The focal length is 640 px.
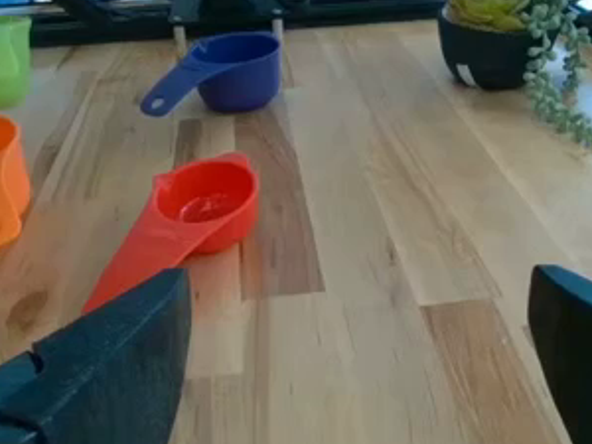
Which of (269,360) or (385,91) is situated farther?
(385,91)

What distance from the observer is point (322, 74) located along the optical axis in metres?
0.594

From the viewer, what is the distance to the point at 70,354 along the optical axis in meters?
0.075

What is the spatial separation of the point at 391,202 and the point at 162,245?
0.148m

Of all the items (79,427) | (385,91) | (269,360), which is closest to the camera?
(79,427)

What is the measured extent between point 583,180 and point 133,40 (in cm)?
50.2

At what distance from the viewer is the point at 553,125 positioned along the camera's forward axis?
0.481 metres

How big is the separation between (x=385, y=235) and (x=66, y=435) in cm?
31.9

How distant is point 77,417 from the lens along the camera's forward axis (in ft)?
0.220

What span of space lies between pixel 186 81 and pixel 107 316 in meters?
0.425

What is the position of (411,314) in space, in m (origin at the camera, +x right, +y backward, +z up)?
(0.057, -0.318, -0.045)

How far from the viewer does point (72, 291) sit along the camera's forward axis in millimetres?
345

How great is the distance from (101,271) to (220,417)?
0.417 ft

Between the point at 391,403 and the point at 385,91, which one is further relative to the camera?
the point at 385,91

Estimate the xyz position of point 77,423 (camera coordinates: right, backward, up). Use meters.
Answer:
(-0.022, -0.067, -0.021)

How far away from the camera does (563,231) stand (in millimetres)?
367

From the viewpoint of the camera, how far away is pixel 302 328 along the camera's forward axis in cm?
31.4

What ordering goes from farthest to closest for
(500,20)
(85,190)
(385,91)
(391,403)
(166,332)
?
(385,91)
(500,20)
(85,190)
(391,403)
(166,332)

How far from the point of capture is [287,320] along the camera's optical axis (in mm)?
320

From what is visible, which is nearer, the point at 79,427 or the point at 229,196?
the point at 79,427

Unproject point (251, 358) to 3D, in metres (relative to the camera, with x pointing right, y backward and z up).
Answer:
(-0.020, -0.299, -0.062)

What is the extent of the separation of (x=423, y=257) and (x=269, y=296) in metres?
0.088

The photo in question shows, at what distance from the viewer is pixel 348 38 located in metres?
0.672
